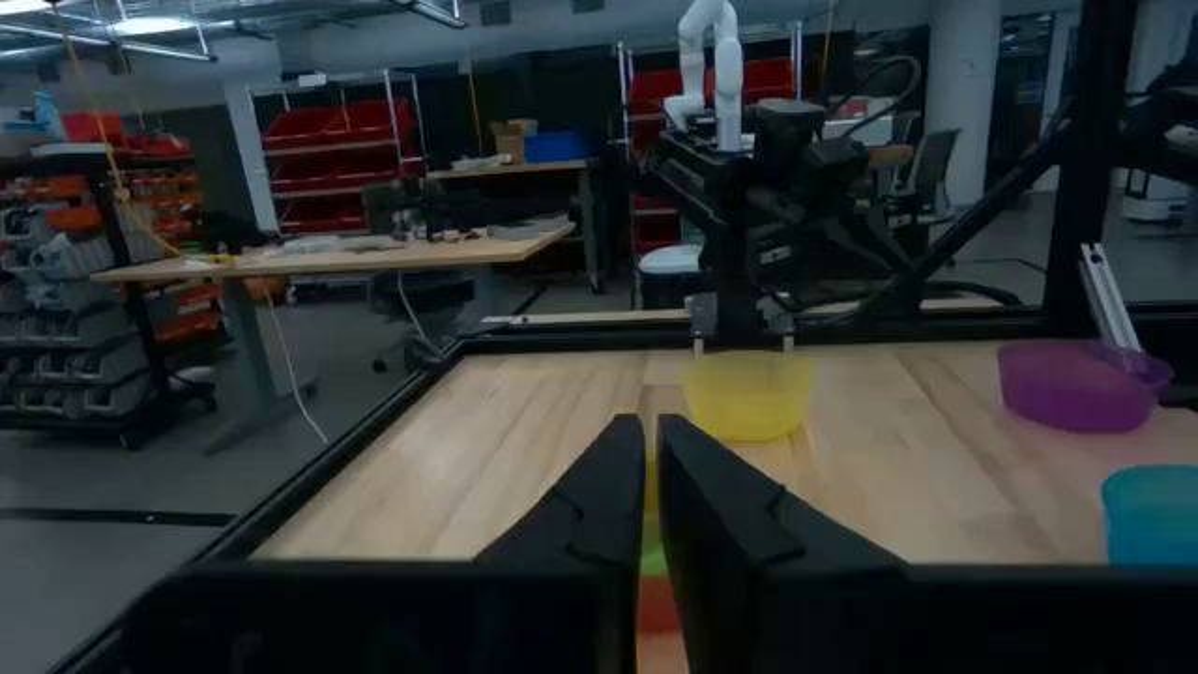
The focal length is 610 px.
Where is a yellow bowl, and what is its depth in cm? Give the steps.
Pixel: (745, 386)
Endpoints: (686, 395), (809, 395)
Size in pixels = 809 - 686 = 123 px
Actual size ≈ 11.6 cm
Distance = focal length * actual size / size in pixels = 610 * 11.6 / 123 = 57.5 cm
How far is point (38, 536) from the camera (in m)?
2.046
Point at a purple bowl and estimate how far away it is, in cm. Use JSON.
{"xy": [1082, 386], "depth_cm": 48.7}
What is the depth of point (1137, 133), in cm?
60.7
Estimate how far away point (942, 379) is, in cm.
61.1
